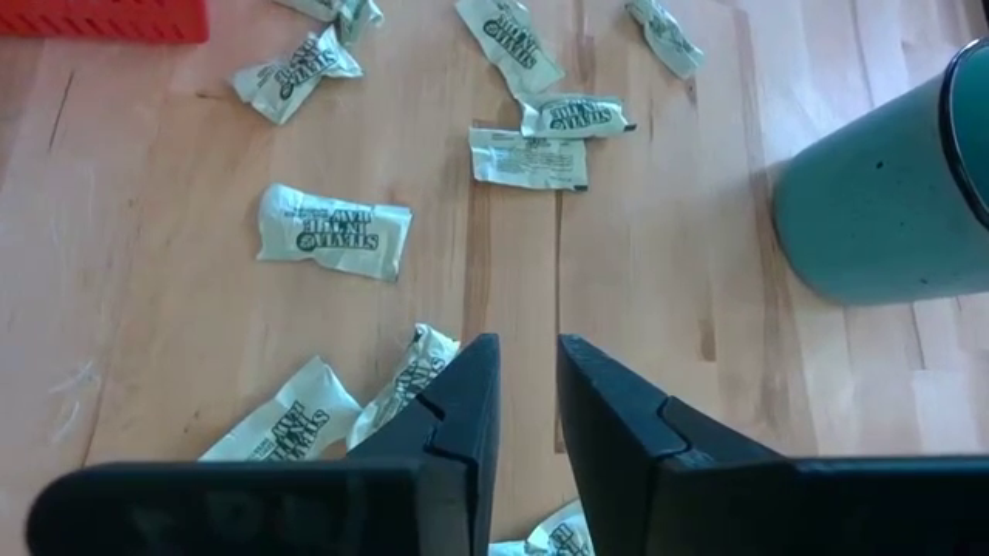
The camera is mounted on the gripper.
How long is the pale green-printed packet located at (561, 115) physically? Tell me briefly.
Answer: Best guess, 5.2 centimetres.
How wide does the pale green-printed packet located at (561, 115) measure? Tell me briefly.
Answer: 2.3 centimetres, roughly.
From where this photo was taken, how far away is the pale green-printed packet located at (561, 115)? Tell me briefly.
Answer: 24.9 centimetres or so.
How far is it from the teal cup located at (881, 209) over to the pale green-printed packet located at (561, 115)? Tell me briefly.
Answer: Somewhere around 15.0 centimetres.
